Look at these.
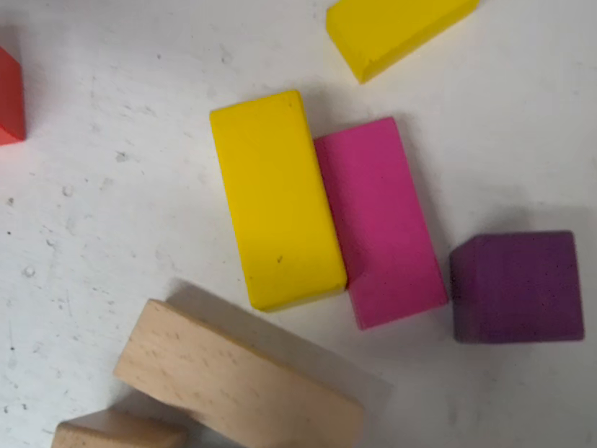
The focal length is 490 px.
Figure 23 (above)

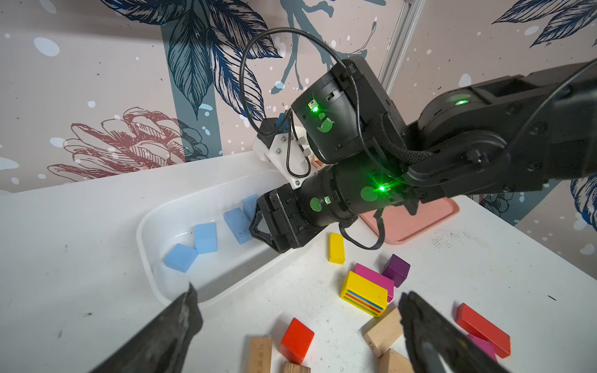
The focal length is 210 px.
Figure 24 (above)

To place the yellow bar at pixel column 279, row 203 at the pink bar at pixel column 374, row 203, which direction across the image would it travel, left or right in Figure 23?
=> right
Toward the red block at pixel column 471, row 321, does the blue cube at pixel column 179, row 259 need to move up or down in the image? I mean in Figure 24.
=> down
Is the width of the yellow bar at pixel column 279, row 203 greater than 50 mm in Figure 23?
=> No.
